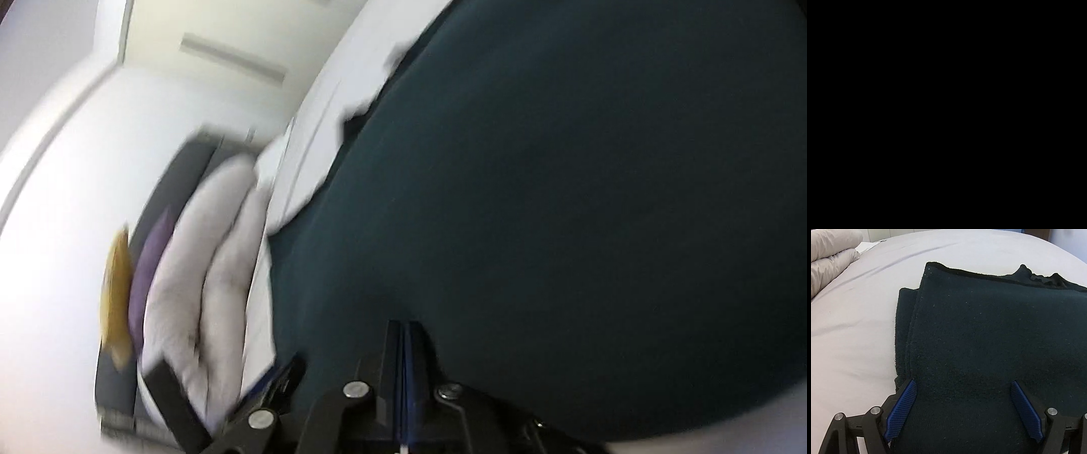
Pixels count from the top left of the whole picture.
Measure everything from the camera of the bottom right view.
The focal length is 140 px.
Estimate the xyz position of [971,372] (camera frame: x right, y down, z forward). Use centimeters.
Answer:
(1.9, 2.6, 11.9)

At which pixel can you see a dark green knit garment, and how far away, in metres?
[1001,345], 0.133 metres

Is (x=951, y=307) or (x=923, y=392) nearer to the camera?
(x=923, y=392)

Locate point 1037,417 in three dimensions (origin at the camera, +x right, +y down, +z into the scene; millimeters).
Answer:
(50, 44, 63)

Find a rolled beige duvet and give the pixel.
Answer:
(813, 264)

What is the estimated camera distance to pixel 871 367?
14.4 cm

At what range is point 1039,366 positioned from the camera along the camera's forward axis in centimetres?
11.6

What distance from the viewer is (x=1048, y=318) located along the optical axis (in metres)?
0.14

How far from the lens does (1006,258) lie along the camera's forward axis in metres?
0.30

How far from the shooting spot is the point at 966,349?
132 mm

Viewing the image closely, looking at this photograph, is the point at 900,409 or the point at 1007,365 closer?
the point at 900,409

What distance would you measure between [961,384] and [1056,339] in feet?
0.37

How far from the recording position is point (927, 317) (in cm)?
15.5

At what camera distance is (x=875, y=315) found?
0.634ft

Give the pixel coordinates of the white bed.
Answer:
[852, 333]

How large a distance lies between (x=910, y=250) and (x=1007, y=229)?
3.23 meters

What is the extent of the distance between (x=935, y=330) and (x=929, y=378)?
0.05 m

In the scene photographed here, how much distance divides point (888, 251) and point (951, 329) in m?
0.57

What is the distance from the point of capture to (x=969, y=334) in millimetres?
141

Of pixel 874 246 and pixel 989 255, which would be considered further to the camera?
pixel 874 246
